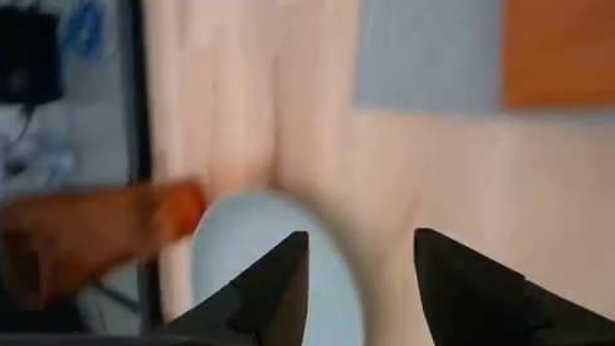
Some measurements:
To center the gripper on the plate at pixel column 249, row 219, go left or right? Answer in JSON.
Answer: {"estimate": "left"}
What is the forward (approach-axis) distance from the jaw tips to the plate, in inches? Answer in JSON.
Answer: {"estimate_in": 10.0}
